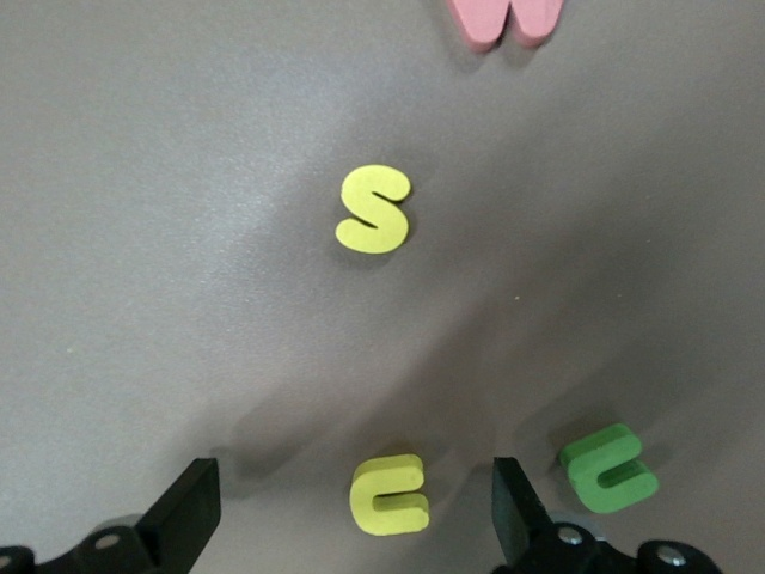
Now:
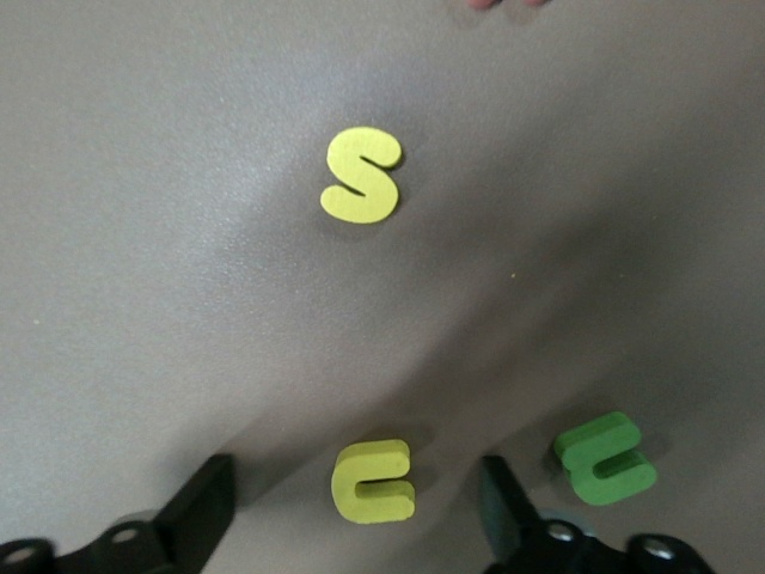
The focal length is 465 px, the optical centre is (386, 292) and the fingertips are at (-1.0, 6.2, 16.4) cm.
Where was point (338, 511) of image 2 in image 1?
[356, 523]
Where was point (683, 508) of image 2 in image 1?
[685, 515]
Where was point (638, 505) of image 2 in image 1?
[642, 512]
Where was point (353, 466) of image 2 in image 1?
[370, 481]
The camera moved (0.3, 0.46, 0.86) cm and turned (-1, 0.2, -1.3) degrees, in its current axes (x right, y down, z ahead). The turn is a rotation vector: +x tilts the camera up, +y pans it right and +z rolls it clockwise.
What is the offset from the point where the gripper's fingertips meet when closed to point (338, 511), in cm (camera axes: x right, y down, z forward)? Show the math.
In image 1: (356, 523)
Lens distortion: small
Corrected for the turn = (356, 523) rotated by (1, -0.2, 1.3) degrees = (350, 512)
Parallax in x = 350 - 338 = 12 px
Pixels from centre = 350 - 386 = -36 px
Depth = (focal length * move right - pixels from centre * move ahead) / parallax = (465 * 0.3 - (-36) * 0.86) / 12 = (139.5 - (-30.96)) / 12 = 170.46 / 12 = 14.2 cm
Right of the camera = (x - centre x) * depth / focal length = (338 - 386) * 14.2 / 465 = -1.5 cm
Down from the camera = (y - centre y) * depth / focal length = (511 - 292) * 14.2 / 465 = 6.7 cm
From the fingertips = (right, down, depth) - fingertips = (-1.5, 6.7, 14.2) - (-1.0, 6.2, 16.4) = (-0.5, 0.5, -2.2) cm
Between the fingers? yes
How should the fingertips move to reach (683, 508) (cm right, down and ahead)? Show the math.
In image 1: (685, 515)
Lens distortion: small
Corrected for the turn = (685, 515) rotated by (1, -0.2, 1.3) degrees = (675, 511)
Parallax in x = 675 - 683 = -8 px, too small to triangulate
Estimated depth ≈ 14.4 cm
Right of the camera ≈ 9.3 cm
Down from the camera ≈ 6.8 cm
From the fingertips = (right, down, depth) - fingertips = (9.3, 6.8, 14.4) - (-1.0, 6.2, 16.4) = (10.3, 0.6, -2.0) cm
Between the fingers? no
